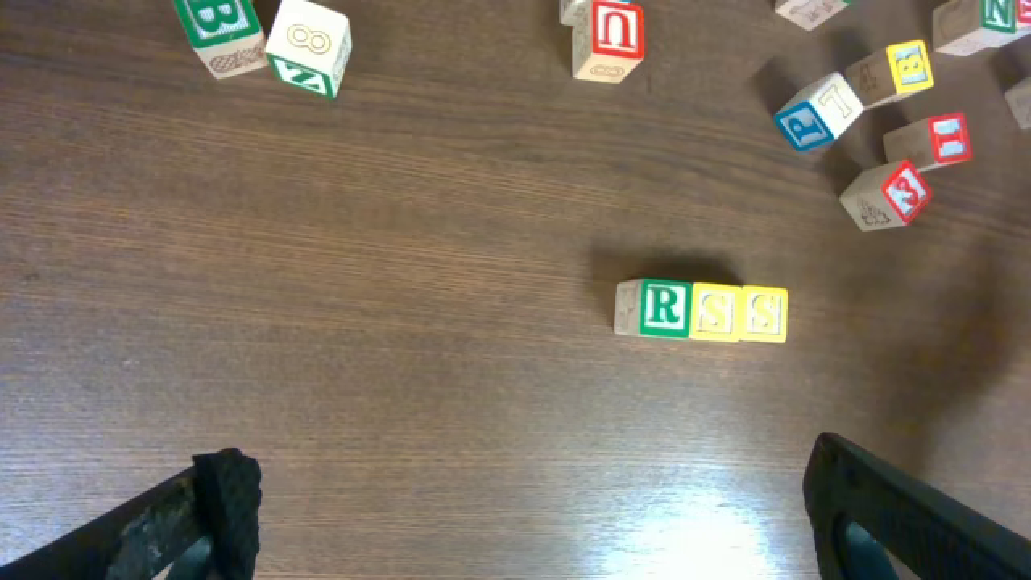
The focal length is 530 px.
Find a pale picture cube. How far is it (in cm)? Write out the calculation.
Position in the image: (822, 111)
Edge pixels: (801, 90), (837, 138)
Span in the image = √((837 − 801)² + (138 − 90)²) = 60 px
True span ≈ 3.5 cm
Distance = focal length × true span / span in the image = 530 × 3.5 / 60 = 30.9 cm
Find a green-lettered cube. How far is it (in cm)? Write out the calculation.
Position in the image: (653, 300)
Edge pixels: (615, 305), (690, 311)
Span in the image = √((690 − 615)² + (311 − 305)²) = 75 px
True span ≈ 4.0 cm
Distance = focal length × true span / span in the image = 530 × 4.0 / 75 = 28.3 cm
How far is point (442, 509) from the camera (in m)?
0.28
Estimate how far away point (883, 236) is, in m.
0.35
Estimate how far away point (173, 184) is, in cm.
25.1
